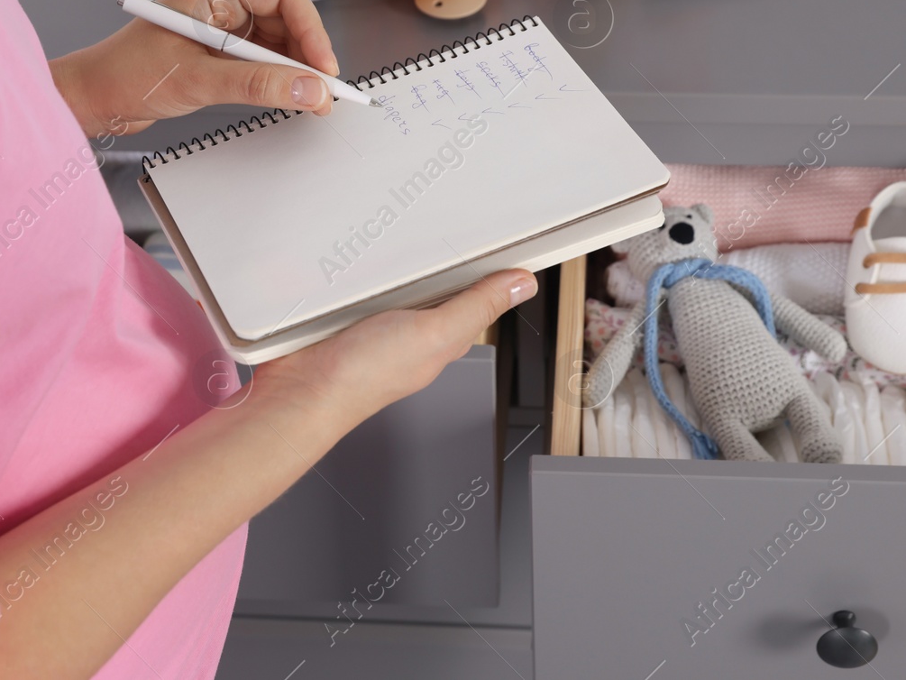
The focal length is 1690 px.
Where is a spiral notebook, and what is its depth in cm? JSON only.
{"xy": [403, 191], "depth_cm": 76.8}
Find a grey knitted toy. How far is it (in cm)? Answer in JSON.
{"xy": [725, 348], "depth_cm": 94.2}
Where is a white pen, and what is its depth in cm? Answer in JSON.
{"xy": [230, 44], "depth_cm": 77.5}
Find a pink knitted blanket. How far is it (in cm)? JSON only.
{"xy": [828, 196], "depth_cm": 103.0}
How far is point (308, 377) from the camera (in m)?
0.720
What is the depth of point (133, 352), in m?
0.727
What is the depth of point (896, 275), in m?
0.960
